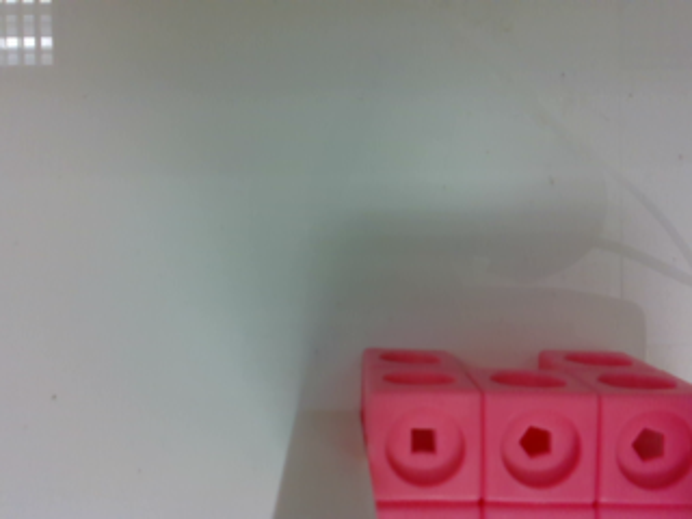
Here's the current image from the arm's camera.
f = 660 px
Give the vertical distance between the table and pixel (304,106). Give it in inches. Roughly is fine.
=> 0 in.
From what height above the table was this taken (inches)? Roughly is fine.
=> 6 in.
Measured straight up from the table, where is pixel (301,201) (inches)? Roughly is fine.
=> 0 in.
